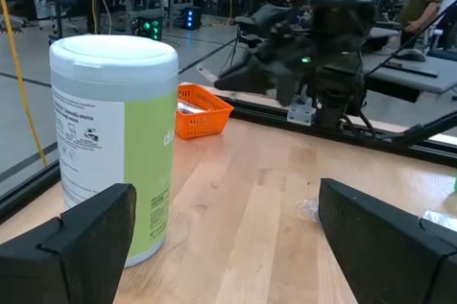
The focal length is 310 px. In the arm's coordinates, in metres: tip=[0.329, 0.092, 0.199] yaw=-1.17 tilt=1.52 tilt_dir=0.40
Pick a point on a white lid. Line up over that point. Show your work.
White lid: at (110, 59)
Spot straight below the gripper: below the picture
Gap right in the picture ≈ -0.075 m
Gap up in the picture ≈ 0.137 m
Picture right, in the arm's axes = (cos(yaw), sin(yaw)) = (cos(-1.17), sin(-1.17)) = (0.390, -0.921)
Picture up, in the arm's axes = (-sin(yaw), cos(yaw)) = (0.921, 0.390)
Move = gap right × picture right + gap up × picture up = -0.075 × (0.390, -0.921) + 0.137 × (0.921, 0.390) = (0.097, 0.123) m
Target = tip + move = (0.329, 0.092) + (0.097, 0.123) = (0.426, 0.215) m
Distance to move = √(0.097² + 0.123²) = 0.157 m
Already lined up (within 0.02 m)? 0.157 ≥ 0.02, so no
